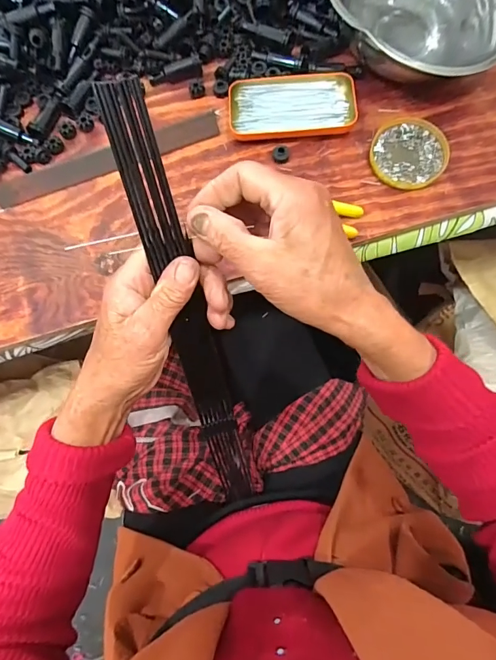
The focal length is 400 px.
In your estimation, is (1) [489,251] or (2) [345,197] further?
(1) [489,251]

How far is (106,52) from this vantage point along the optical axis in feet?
1.639

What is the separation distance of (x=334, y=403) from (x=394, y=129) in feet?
1.117

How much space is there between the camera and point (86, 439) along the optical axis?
288mm

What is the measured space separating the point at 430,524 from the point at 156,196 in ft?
1.349

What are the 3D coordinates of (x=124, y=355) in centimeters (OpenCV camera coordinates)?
(-8.1, 1.6, 26.3)

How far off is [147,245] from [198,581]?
303 mm

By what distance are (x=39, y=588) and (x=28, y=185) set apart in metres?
0.404

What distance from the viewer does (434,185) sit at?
457mm

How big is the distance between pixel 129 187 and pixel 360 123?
13.81 inches

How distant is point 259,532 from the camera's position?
389 mm

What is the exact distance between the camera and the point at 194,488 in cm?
50.9

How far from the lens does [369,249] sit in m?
0.465

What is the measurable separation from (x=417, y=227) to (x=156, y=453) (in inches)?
16.84

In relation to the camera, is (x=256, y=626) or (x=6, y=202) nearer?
(x=256, y=626)

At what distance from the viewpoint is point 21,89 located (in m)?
0.498

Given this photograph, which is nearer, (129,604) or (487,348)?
(129,604)

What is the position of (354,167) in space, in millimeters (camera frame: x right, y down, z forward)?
(124, -188, 467)

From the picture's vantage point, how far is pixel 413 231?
0.465m

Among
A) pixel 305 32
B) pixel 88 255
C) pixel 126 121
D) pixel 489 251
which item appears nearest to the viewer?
pixel 126 121

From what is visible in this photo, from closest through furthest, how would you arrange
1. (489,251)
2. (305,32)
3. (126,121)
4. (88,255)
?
(126,121), (88,255), (305,32), (489,251)

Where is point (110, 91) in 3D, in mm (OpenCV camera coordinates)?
(-70, -122, 206)

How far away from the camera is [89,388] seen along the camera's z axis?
0.278m
